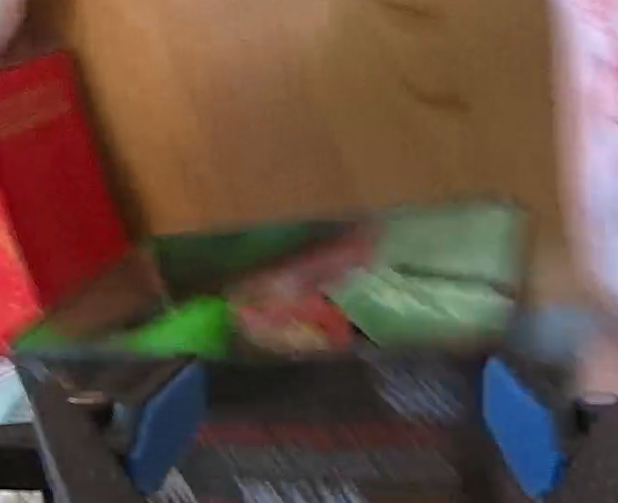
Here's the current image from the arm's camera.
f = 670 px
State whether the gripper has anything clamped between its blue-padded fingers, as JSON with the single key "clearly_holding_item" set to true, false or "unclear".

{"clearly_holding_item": "unclear"}

Between pixel (468, 452) and pixel (162, 283), which is further from where the shot was taken?

Pixel (162, 283)

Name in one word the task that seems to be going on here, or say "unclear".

Packing

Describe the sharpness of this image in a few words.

Heavily blurred, apparently by motion

